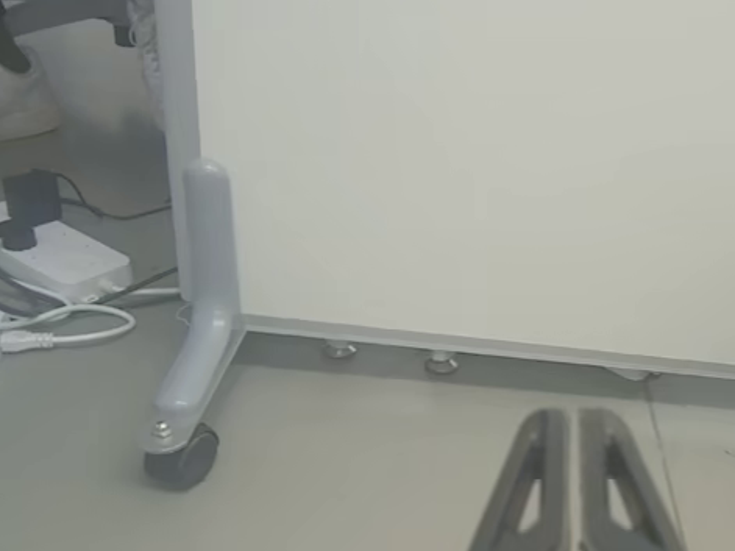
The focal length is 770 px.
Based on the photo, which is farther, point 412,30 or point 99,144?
point 99,144

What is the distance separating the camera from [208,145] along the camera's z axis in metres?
0.725

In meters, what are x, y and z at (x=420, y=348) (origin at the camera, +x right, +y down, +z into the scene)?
(0.060, 0.085, 0.895)

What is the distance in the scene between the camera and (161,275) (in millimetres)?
1019

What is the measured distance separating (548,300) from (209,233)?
1.071 feet

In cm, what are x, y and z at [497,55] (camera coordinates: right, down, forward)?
(10.7, -18.6, 64.6)

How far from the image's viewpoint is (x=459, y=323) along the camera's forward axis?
2.609 ft

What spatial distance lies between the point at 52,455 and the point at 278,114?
359 mm

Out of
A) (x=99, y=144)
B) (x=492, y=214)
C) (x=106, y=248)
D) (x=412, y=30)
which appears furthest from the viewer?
(x=99, y=144)

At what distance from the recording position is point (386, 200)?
0.731m

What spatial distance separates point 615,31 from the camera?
2.031 ft

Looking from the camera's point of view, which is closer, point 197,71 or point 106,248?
point 197,71

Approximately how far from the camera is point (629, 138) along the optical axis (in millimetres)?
668

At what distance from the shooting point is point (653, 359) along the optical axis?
79.3 centimetres

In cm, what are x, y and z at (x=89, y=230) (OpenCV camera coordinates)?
(-35.5, -5.7, 113.5)

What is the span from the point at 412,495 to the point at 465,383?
0.180m

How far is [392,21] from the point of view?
643 millimetres

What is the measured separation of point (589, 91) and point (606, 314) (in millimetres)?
243

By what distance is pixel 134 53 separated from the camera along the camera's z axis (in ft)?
5.699

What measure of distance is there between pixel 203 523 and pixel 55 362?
0.283 m

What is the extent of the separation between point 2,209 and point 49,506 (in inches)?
20.36

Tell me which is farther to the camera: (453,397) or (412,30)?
(453,397)

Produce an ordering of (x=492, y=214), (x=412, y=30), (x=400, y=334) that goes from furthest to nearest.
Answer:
1. (x=400, y=334)
2. (x=492, y=214)
3. (x=412, y=30)
